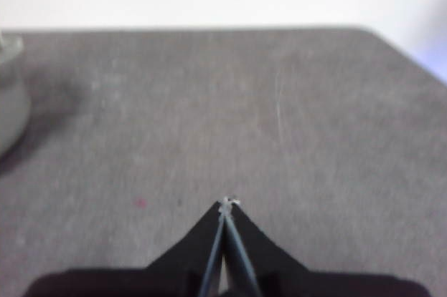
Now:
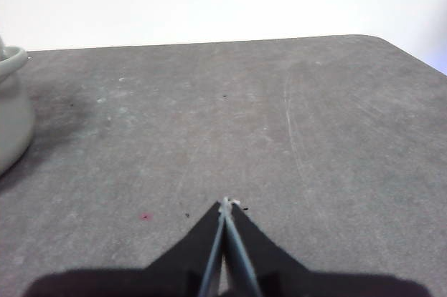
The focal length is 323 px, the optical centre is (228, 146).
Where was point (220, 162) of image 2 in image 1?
[212, 152]
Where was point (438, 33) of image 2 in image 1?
[428, 28]
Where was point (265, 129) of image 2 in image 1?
[255, 121]
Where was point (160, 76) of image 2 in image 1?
[154, 62]
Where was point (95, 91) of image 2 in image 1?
[88, 76]
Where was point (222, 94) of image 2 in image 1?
[215, 83]
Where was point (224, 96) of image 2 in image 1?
[217, 86]
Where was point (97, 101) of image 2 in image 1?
[91, 86]
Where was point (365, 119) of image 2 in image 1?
[351, 114]
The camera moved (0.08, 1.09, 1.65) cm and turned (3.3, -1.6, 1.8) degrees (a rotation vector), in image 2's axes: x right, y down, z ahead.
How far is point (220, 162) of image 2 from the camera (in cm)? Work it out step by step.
In image 1: (212, 152)
Lens distortion: small
Without the rotation = (212, 152) rotated by (-3.3, 1.6, -1.8) degrees = (221, 171)
Parallax in y = 171 - 162 = 9 px, too small to triangulate
Depth by eye ≈ 35.1 cm
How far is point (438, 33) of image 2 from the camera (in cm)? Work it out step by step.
In image 1: (428, 28)
Lens distortion: small
Without the rotation = (428, 28) rotated by (-3.3, 1.6, -1.8) degrees = (433, 41)
Parallax in y = 41 - 33 = 8 px, too small to triangulate
Depth by eye ≈ 73.2 cm
